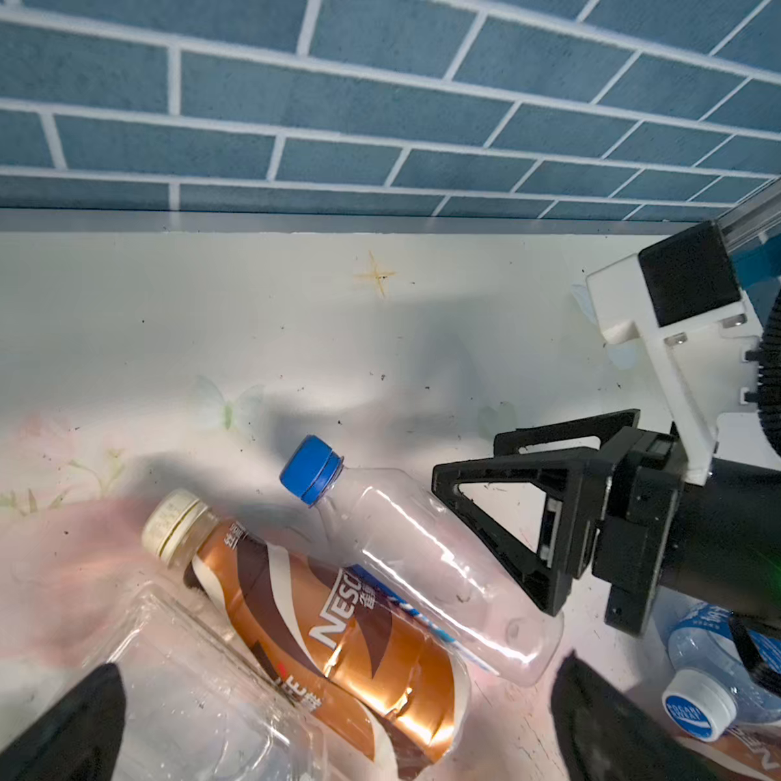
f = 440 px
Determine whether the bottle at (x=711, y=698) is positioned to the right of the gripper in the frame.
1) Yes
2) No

1

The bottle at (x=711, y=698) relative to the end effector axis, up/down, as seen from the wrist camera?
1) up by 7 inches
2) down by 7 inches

2

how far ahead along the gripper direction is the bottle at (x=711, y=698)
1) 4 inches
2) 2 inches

1

